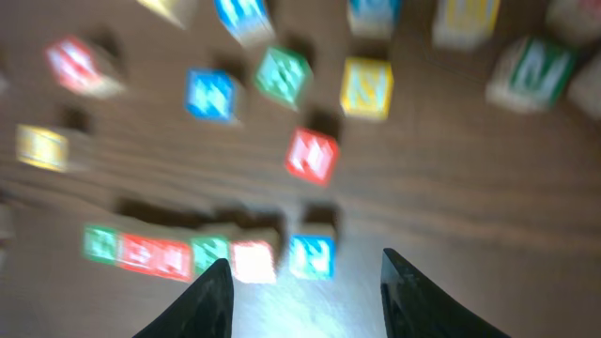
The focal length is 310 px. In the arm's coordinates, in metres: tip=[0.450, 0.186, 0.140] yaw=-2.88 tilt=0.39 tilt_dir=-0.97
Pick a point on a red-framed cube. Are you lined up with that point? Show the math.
Red-framed cube: pixel (312, 158)
Spot straight below the gripper: (324, 200)
Offset right in the image ≈ -0.006 m
Offset up in the image ≈ 0.034 m
Image right, in the arm's axes = (cos(yaw), sin(yaw)) = (cos(-2.88), sin(-2.88)) = (-0.966, -0.259)
Image up, in the arm's axes = (-sin(yaw), cos(yaw)) = (0.259, -0.966)
Move = offset right × image right + offset up × image up = -0.006 × (-0.966, -0.259) + 0.034 × (0.259, -0.966) = (0.015, -0.031) m
Target = tip + move = (0.450, 0.186) + (0.015, -0.031) = (0.465, 0.155) m
Length of the move = √(0.015² + (-0.031)²) = 0.034 m
Lined up (within 0.02 m)? 0.034 ≥ 0.02, so no
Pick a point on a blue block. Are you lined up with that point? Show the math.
Blue block: pixel (312, 248)
Spot straight below the gripper: (324, 200)
Offset right in the image ≈ -0.006 m
Offset up in the image ≈ -0.030 m
Image right, in the arm's axes = (cos(yaw), sin(yaw)) = (cos(-2.88), sin(-2.88)) = (-0.966, -0.259)
Image up, in the arm's axes = (-sin(yaw), cos(yaw)) = (0.259, -0.966)
Move = offset right × image right + offset up × image up = -0.006 × (-0.966, -0.259) + (-0.030) × (0.259, -0.966) = (-0.002, 0.031) m
Target = tip + move = (0.450, 0.186) + (-0.002, 0.031) = (0.448, 0.217) m
Length of the move = √((-0.002)² + 0.031²) = 0.031 m
Lined up (within 0.02 m)? 0.031 ≥ 0.02, so no
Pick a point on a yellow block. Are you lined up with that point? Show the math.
Yellow block: pixel (42, 146)
Spot straight below the gripper: (324, 200)
Offset right in the image ≈ -0.225 m
Offset up in the image ≈ 0.041 m
Image right, in the arm's axes = (cos(yaw), sin(yaw)) = (cos(-2.88), sin(-2.88)) = (-0.966, -0.259)
Image up, in the arm's axes = (-sin(yaw), cos(yaw)) = (0.259, -0.966)
Move = offset right × image right + offset up × image up = -0.225 × (-0.966, -0.259) + 0.041 × (0.259, -0.966) = (0.228, 0.019) m
Target = tip + move = (0.450, 0.186) + (0.228, 0.019) = (0.678, 0.205) m
Length of the move = √(0.228² + 0.019²) = 0.229 m
Lined up (within 0.02 m)? 0.229 ≥ 0.02, so no
